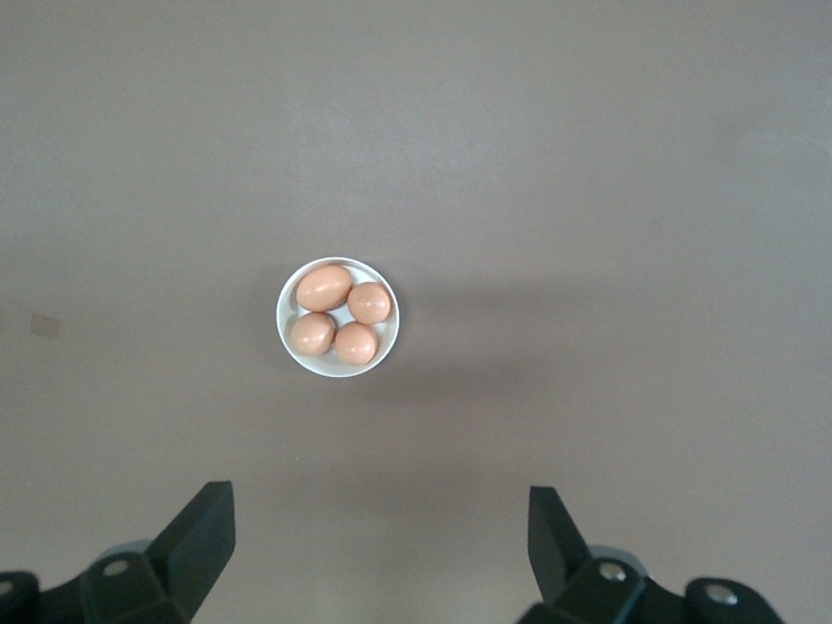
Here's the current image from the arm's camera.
### Suppose the length of the egg at column 325, row 286 minus the length of the bowl at column 328, row 364 came out above zero. Must something have gone wrong?
yes

### If the left arm grips the egg at column 325, row 286 across its width and the right arm grips the bowl at column 328, row 364 the same way, which arm's gripper is open narrower, left arm or right arm?
left arm

